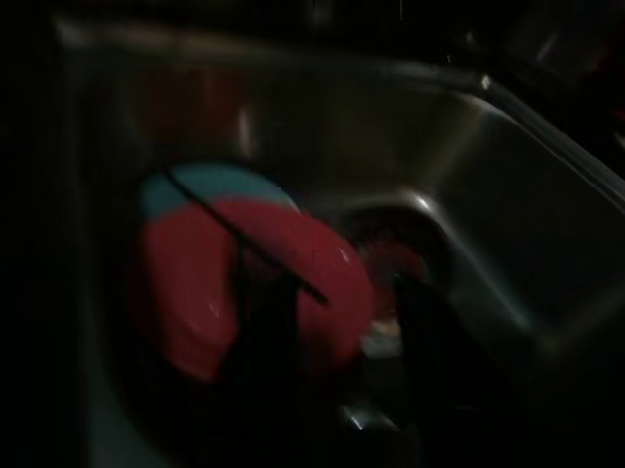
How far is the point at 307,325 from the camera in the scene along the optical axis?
0.317 metres

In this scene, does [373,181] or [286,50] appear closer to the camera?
[286,50]

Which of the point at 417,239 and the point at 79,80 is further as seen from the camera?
the point at 417,239

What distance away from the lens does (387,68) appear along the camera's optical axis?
1.477ft

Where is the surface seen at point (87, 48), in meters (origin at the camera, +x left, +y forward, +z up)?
(0.164, 0.289, 0.129)

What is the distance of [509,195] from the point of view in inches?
19.20

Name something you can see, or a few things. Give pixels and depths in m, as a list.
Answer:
- thin black stick [245,235]: 0.350 m
- pink plate [327,263]: 0.363 m

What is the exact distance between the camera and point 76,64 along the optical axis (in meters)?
0.274

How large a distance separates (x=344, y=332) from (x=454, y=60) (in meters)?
0.386

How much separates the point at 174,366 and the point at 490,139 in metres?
0.449

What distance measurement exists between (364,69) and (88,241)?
0.357 m

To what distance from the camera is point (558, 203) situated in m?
0.447

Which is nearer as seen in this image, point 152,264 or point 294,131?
point 152,264

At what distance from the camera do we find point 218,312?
285 millimetres

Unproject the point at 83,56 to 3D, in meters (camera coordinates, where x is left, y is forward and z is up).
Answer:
(0.163, 0.284, 0.121)

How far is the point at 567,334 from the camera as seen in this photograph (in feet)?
1.425

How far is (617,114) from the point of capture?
507 mm

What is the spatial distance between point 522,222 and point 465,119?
0.147 meters
